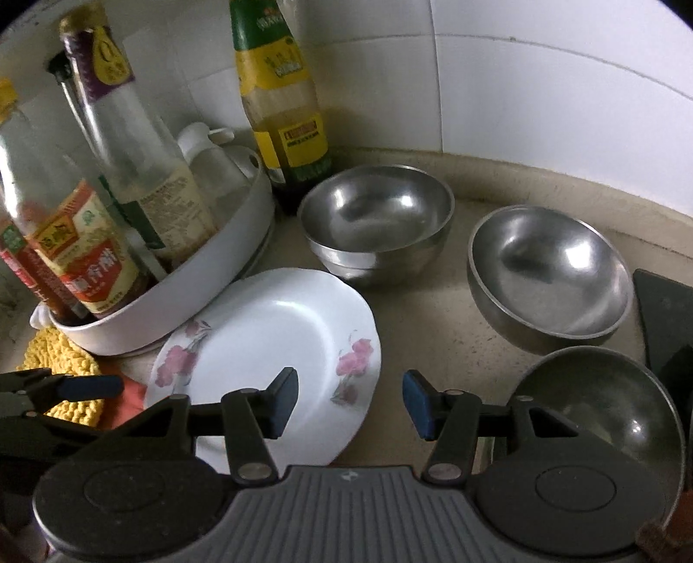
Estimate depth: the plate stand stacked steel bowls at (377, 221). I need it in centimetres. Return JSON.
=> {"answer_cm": 24.7}
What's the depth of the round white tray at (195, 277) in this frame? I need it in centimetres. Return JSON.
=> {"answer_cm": 22.7}
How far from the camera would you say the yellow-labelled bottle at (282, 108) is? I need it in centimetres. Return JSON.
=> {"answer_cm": 24.0}
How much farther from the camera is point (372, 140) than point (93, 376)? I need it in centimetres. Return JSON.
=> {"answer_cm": 13.6}
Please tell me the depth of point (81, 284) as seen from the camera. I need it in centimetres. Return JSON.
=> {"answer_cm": 17.1}
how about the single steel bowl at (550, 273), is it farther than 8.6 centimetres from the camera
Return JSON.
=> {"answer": true}
